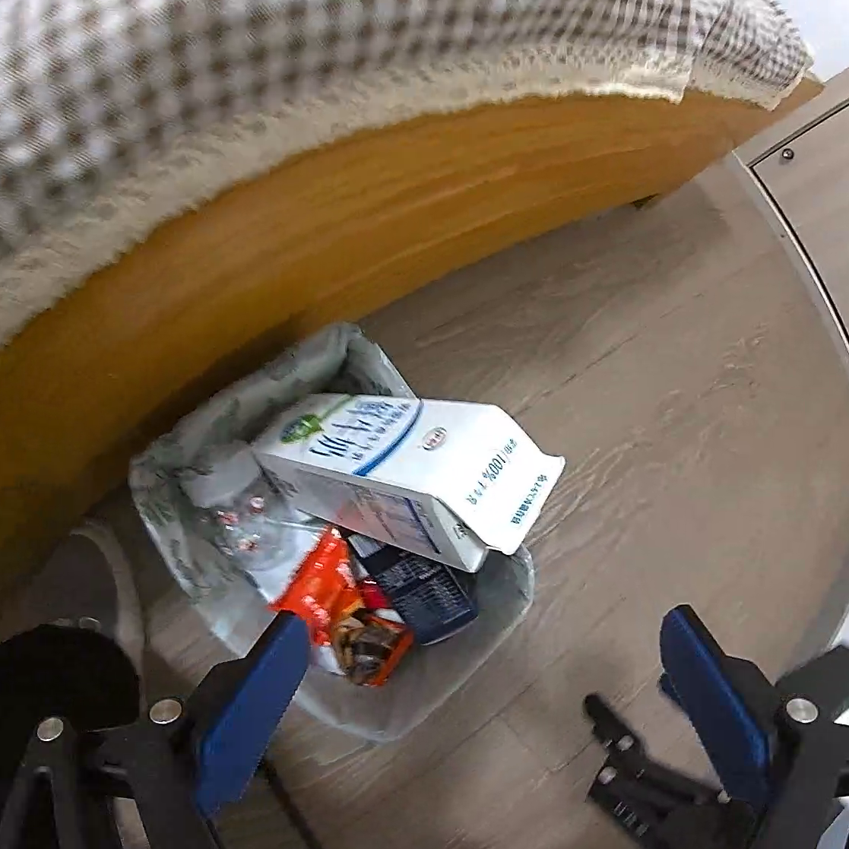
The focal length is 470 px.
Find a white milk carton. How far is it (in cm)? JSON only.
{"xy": [413, 470], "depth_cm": 24.5}
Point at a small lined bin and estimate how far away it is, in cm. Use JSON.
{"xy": [512, 584], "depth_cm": 37.2}
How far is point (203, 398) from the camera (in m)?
0.322
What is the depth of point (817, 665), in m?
0.134
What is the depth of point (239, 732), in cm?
7.4
